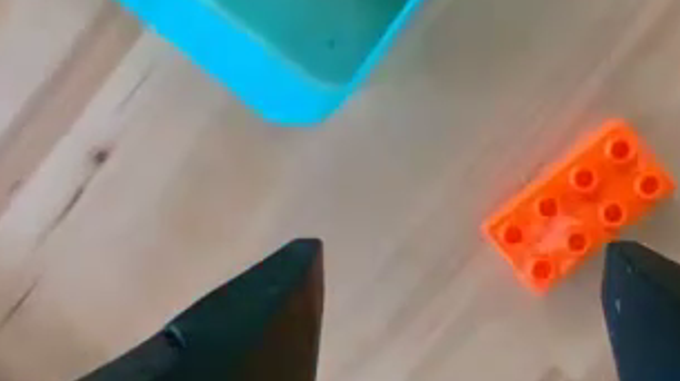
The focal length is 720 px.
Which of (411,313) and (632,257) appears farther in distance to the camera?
(411,313)

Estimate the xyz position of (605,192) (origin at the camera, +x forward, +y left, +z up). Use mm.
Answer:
(250, -95, -1)

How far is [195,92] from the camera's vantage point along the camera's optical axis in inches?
11.67

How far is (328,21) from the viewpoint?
0.927 feet

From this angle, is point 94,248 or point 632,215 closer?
point 632,215

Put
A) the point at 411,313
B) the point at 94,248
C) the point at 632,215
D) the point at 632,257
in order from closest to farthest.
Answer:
the point at 632,257 < the point at 632,215 < the point at 411,313 < the point at 94,248

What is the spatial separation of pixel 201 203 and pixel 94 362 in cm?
8.3

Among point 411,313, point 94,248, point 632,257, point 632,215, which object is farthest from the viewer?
point 94,248

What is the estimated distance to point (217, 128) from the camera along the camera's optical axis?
296 millimetres

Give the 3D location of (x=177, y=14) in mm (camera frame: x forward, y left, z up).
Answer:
(260, 57, 63)

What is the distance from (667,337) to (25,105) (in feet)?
0.946

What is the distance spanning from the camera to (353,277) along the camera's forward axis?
0.959 feet

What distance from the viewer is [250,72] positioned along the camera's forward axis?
0.259m

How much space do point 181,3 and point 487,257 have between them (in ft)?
0.511

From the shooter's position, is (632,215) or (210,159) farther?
(210,159)

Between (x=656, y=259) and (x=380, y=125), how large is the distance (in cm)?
19.4

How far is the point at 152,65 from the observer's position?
0.980 ft

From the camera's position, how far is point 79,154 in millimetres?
309

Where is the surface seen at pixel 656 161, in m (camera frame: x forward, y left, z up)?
(0.263, -0.120, 0.011)

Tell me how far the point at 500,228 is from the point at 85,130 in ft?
0.570

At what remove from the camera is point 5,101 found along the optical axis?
1.027ft

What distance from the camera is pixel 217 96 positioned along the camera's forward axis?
0.295 metres

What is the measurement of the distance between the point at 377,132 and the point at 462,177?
37mm
